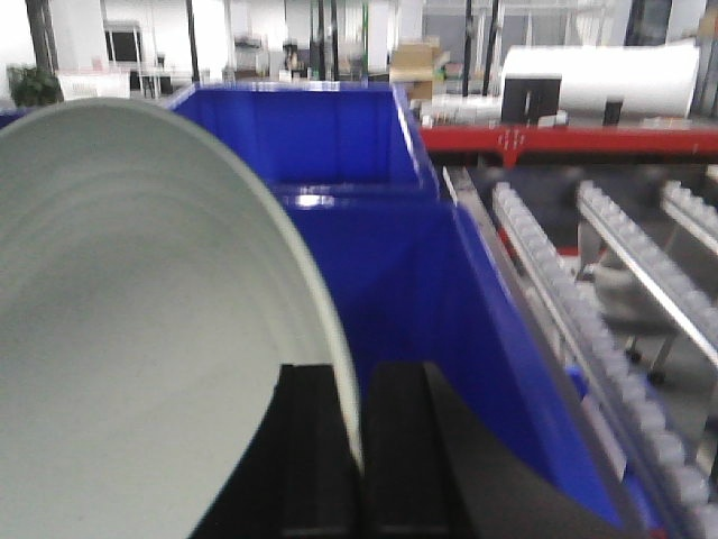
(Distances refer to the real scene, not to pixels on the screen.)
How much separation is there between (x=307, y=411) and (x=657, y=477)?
1.525 feet

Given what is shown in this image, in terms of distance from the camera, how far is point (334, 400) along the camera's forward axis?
0.327 ft

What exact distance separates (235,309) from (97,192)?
6.3 cm

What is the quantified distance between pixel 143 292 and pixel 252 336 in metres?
0.046

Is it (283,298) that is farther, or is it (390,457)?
(283,298)

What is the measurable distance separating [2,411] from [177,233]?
0.086 meters

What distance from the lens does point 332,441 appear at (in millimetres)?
90

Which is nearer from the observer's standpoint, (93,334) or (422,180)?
(93,334)

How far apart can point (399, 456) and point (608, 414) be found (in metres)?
0.530

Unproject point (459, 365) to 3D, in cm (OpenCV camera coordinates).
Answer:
(7.8, 8.9, 42.7)

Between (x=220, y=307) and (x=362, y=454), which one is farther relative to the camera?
(x=220, y=307)

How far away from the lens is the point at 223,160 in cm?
15.4

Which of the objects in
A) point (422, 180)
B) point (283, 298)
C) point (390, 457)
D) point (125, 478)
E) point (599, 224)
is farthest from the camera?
point (599, 224)

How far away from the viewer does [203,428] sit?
0.178 m

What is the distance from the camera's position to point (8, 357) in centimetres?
19.3

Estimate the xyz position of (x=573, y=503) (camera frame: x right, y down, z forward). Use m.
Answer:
(0.028, 0.033, 0.073)

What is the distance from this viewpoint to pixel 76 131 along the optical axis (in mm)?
178

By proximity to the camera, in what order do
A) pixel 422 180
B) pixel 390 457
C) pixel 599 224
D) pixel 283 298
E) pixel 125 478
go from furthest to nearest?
pixel 599 224, pixel 422 180, pixel 125 478, pixel 283 298, pixel 390 457

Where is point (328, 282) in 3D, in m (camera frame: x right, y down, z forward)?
(-0.028, 0.030, 0.514)

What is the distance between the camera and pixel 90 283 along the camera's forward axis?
0.638 feet

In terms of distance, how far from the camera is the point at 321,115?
947mm

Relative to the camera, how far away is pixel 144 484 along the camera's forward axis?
0.178m

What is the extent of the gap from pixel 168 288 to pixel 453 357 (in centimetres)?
30.6
